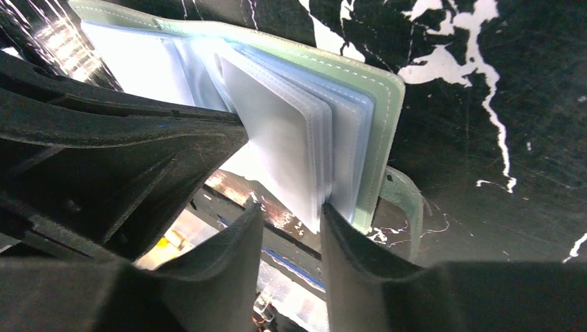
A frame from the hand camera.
The surface at <517, 37> lies at a distance from the surface at <349, 207> of about 8.6 centimeters.
In the depth comparison of the surface at <349, 207> and the surface at <131, 142>, the closer one is the surface at <131, 142>.
Relative to the camera, the surface at <70, 47> sits at a depth of 23.1 centimeters.
In this photo, of the surface at <351, 30> and the surface at <517, 37>, the one closer to the camera is the surface at <517, 37>.
